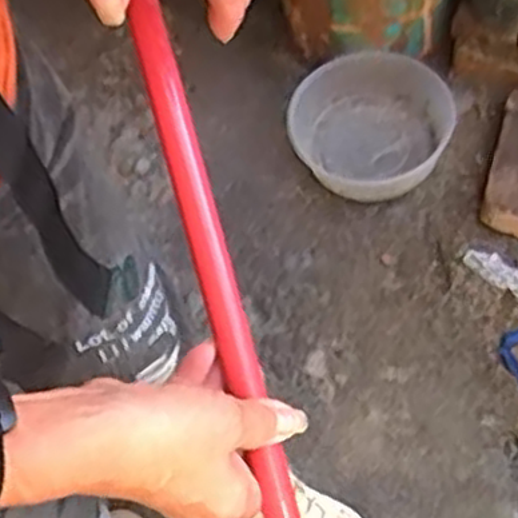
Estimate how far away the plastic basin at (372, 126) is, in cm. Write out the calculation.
Opposite edges: (285, 124), (456, 124)
Actual span ≈ 25.6 cm
Apparent span = 456 - 285 = 171 px
Focal length ≈ 880 px
Distance from the camera = focal length · actual span / apparent span = 880 · 25.6 / 171 = 131.7 cm
